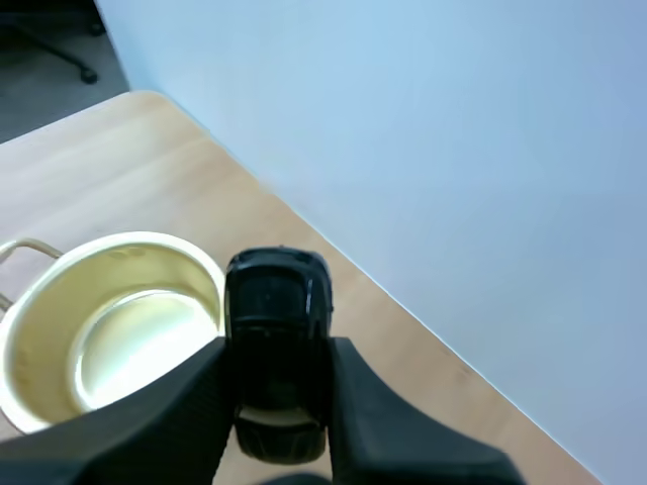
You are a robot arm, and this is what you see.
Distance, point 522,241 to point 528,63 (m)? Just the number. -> 0.10
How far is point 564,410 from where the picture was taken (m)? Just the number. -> 0.29
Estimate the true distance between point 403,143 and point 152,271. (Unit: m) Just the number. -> 0.25
